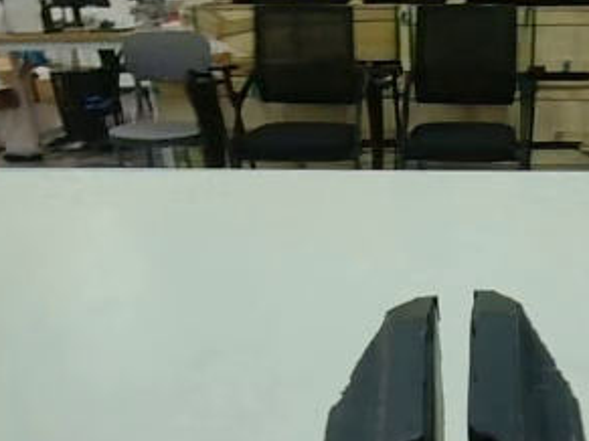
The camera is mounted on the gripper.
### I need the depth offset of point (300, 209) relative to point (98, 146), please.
-3.09 metres

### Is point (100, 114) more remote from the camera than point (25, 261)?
yes

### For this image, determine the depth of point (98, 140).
3.65 metres

